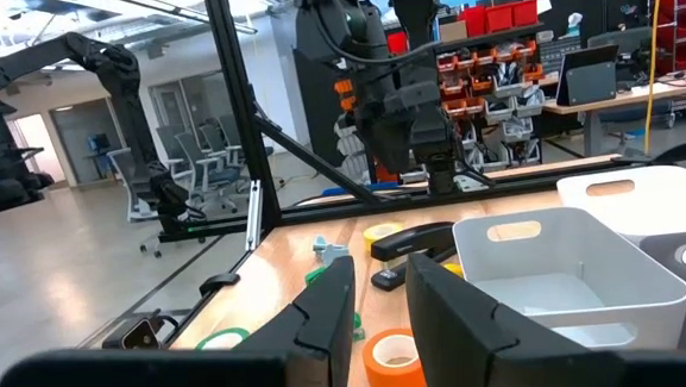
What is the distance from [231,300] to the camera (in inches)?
21.14

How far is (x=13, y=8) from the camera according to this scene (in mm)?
3995

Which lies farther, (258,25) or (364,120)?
(258,25)

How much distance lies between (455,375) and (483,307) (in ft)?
0.045

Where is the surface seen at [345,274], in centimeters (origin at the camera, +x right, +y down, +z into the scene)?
(0.1, 1.9, 8.9)

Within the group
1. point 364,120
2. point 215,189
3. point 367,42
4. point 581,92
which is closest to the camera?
point 367,42

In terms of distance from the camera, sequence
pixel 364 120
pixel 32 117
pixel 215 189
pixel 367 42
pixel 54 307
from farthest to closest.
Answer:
pixel 32 117 > pixel 215 189 > pixel 54 307 > pixel 364 120 > pixel 367 42

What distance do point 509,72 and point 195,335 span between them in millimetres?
2207

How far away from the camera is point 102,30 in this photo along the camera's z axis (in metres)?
4.515

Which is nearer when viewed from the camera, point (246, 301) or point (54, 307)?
point (246, 301)

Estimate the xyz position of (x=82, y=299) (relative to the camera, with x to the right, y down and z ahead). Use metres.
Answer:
(-1.929, 0.784, 2.803)

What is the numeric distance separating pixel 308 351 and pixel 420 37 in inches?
27.54

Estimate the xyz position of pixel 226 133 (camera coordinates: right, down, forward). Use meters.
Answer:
(-1.345, -0.682, 4.464)

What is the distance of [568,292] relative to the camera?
40.0 cm

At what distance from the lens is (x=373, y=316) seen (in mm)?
435

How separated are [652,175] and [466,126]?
6.440 ft

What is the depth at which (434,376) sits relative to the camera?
0.082m

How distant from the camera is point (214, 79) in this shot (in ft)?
15.644

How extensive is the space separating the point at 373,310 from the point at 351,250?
18.1 centimetres

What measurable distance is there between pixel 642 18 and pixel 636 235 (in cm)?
486.7

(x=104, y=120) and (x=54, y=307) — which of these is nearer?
(x=54, y=307)

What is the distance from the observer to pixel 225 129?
446.0cm

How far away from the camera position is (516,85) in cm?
216.3
